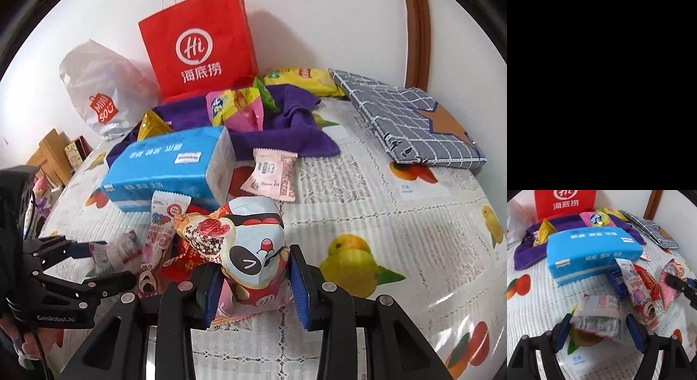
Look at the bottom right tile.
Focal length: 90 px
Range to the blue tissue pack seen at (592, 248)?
The camera sees the blue tissue pack seen at (592, 248) at a depth of 4.4 inches.
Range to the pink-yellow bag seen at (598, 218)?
The camera sees the pink-yellow bag seen at (598, 218) at a depth of 7.7 inches.
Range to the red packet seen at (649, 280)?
The camera sees the red packet seen at (649, 280) at a depth of 5.3 inches.
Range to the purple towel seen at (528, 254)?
The camera sees the purple towel seen at (528, 254) at a depth of 5.1 inches.
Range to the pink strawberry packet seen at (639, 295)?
The camera sees the pink strawberry packet seen at (639, 295) at a depth of 4.5 inches.
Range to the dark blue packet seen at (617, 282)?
The camera sees the dark blue packet seen at (617, 282) at a depth of 5.4 inches.
